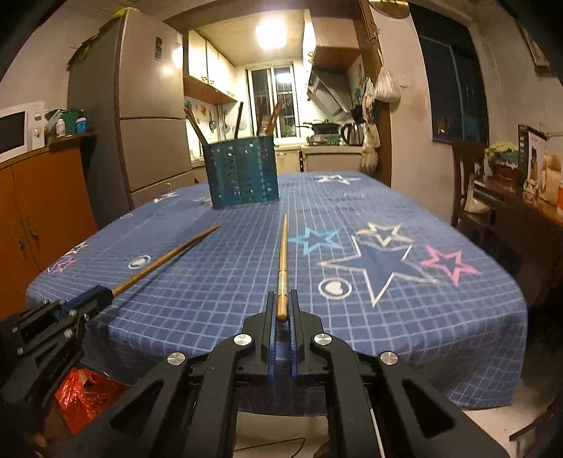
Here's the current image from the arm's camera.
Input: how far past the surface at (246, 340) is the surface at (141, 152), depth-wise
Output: 0.738 m
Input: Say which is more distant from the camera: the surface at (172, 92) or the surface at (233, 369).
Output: The surface at (172, 92)
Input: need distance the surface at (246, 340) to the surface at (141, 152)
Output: 1.080 m
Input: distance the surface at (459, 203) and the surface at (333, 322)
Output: 1.762 m
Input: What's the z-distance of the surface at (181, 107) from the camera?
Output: 1.070 m
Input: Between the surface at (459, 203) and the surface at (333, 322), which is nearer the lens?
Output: The surface at (333, 322)
